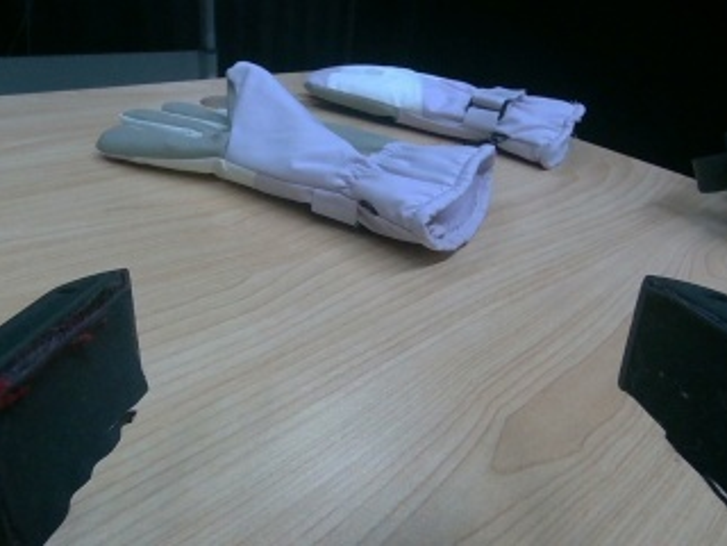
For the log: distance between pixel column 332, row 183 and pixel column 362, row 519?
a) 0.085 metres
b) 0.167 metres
b
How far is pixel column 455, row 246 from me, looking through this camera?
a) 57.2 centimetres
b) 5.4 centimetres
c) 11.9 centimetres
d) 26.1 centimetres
d
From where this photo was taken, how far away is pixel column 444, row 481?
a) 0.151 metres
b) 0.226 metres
a
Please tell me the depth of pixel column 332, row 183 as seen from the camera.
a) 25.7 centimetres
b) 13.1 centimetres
a
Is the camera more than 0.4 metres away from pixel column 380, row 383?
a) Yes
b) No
b
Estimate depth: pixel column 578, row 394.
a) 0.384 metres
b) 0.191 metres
b
